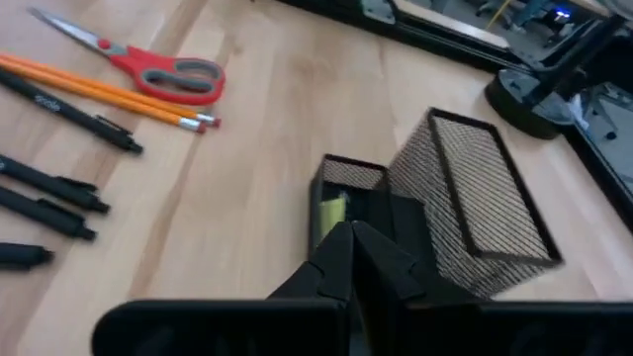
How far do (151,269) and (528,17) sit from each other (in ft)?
13.550

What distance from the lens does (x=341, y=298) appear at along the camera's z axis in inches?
2.29

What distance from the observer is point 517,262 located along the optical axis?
0.153 meters

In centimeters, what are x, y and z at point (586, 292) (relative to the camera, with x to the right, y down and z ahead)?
(24.6, 10.4, 29.2)

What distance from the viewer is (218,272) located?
0.653 feet

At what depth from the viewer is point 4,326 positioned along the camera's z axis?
0.500ft

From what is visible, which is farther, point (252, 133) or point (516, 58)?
point (516, 58)

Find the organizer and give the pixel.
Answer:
(465, 202)

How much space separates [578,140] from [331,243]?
525 mm

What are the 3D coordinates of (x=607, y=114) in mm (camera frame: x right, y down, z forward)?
(2379, -538, 2609)

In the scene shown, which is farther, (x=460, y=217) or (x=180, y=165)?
(x=180, y=165)

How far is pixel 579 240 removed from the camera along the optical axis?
13.15 inches

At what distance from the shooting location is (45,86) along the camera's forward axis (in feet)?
0.786

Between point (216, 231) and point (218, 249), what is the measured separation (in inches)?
0.51

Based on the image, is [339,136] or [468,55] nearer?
[339,136]

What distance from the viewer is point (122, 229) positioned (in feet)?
0.642

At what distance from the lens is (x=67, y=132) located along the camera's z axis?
223 millimetres

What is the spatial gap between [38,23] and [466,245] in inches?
14.82
